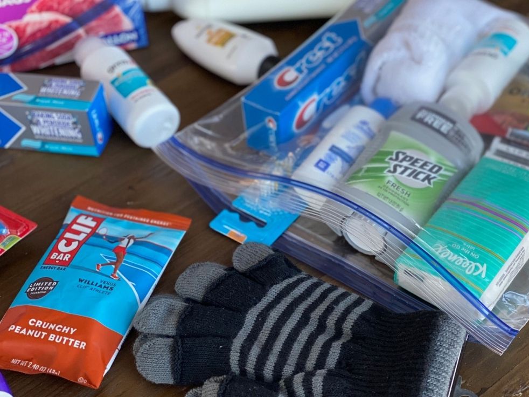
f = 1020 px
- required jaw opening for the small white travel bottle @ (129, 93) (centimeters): 3.6
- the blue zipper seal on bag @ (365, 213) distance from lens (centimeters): 63.8
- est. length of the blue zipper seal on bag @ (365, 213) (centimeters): 24.4
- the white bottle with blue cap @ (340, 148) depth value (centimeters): 69.8
